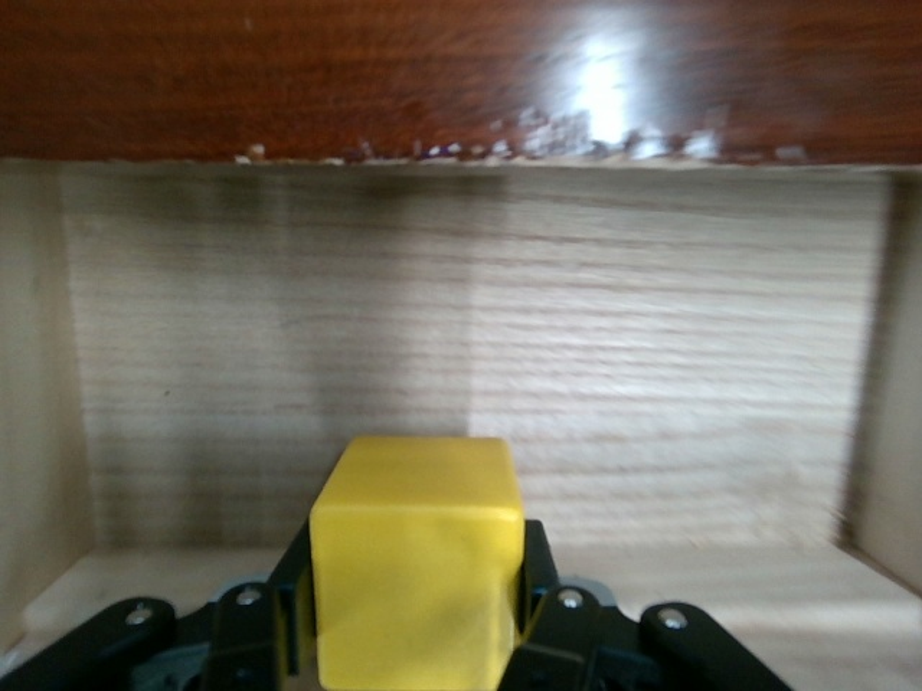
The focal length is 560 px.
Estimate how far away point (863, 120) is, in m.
0.11
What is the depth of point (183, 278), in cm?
19.1
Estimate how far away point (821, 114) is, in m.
0.11
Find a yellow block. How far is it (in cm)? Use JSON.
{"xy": [418, 518], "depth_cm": 12.8}
